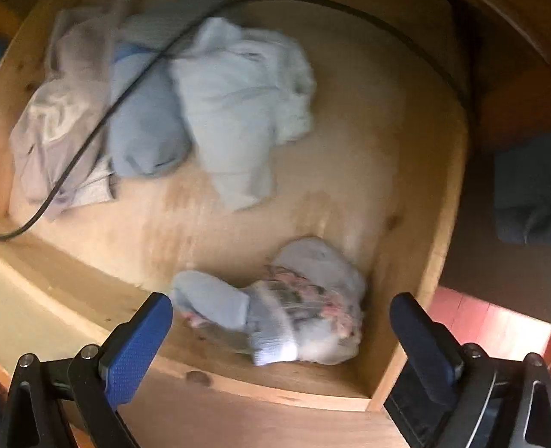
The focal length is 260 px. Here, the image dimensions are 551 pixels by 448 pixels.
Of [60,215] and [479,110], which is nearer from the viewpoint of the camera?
[479,110]

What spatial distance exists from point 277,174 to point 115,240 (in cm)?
13.0

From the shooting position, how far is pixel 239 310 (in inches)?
5.60

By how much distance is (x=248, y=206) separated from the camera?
175 millimetres

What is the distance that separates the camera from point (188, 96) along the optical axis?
0.141m

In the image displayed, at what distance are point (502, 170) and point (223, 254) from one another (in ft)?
0.693

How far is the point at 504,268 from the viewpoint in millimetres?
151

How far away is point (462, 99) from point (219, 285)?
0.633ft

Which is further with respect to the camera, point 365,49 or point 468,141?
point 365,49

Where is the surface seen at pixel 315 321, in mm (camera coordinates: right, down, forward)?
(22, 53, 137)

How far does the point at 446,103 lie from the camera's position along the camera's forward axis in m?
0.138

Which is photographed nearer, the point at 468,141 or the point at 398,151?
the point at 468,141

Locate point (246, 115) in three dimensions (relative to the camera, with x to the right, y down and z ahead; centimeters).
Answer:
(-1.7, -6.1, 14.1)

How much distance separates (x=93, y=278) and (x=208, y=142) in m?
0.128

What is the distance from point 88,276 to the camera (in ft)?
0.509

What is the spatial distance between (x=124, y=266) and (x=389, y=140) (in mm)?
217

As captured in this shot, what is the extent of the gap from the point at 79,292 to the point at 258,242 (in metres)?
0.126

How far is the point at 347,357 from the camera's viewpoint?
0.144 meters

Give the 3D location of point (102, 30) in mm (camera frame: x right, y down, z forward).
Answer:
(-144, -157, 138)

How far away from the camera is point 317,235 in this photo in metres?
0.175

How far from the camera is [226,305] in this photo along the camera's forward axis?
0.145 meters
